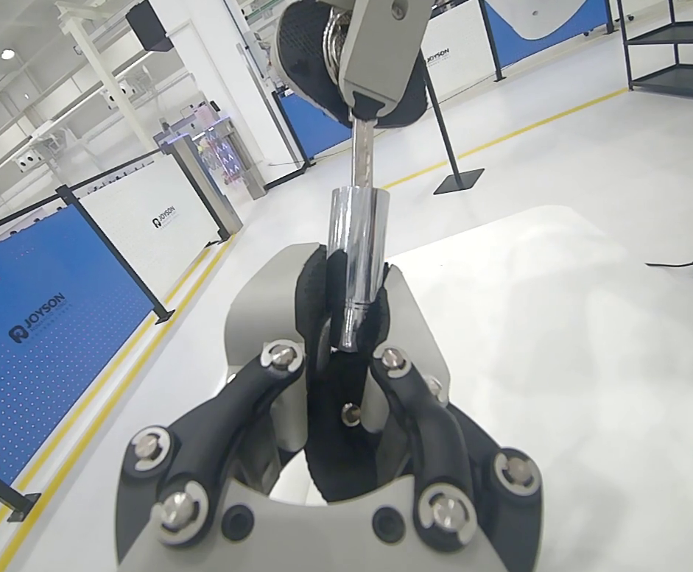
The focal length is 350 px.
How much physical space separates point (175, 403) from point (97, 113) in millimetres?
5050

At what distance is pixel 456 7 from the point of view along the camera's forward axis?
170.05 inches

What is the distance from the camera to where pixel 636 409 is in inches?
12.28

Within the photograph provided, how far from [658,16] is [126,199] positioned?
5.795m

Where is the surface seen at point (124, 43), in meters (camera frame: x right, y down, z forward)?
(-3.220, -3.541, 4.618)

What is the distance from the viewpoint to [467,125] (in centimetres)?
356.6

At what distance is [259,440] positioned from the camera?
8.0 cm

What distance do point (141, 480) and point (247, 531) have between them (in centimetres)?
2.2

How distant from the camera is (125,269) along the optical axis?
8.271 ft

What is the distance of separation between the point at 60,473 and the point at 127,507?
90.54 inches

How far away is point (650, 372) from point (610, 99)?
123.17 inches

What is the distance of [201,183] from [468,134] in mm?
2789

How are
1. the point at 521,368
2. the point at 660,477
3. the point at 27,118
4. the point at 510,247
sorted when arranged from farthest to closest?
the point at 27,118 → the point at 510,247 → the point at 521,368 → the point at 660,477

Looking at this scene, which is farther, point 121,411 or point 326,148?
point 326,148

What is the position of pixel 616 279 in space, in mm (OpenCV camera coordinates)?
(321, -8, 434)

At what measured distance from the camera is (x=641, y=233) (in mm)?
1395

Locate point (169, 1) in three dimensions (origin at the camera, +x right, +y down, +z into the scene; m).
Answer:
(-2.073, -3.359, 3.736)

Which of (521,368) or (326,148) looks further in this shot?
(326,148)

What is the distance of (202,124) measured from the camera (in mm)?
4625

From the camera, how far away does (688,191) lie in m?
1.458

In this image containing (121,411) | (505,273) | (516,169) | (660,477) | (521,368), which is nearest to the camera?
(660,477)

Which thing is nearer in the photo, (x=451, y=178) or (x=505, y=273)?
(x=505, y=273)

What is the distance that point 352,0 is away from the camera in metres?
0.113
